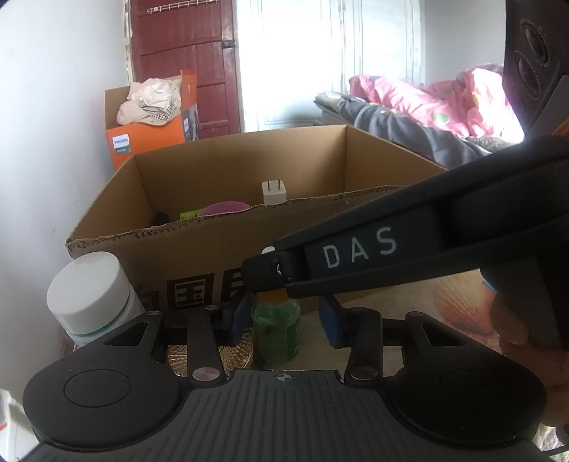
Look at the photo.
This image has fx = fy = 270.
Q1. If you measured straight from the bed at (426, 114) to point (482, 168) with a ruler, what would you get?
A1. 87.9 cm

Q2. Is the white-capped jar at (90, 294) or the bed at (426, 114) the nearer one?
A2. the white-capped jar

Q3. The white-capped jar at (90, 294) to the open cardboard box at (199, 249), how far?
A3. 6.9 cm

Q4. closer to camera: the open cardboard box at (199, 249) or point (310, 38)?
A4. the open cardboard box at (199, 249)

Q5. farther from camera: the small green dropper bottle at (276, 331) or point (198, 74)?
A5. point (198, 74)

